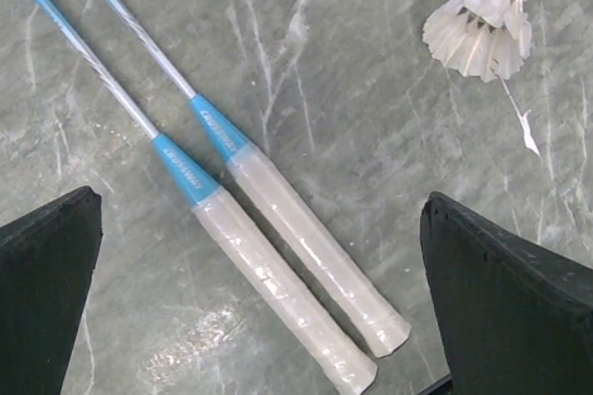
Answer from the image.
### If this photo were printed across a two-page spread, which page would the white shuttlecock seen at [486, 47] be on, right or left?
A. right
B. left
A

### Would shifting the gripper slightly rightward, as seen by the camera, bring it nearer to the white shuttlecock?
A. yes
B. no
A

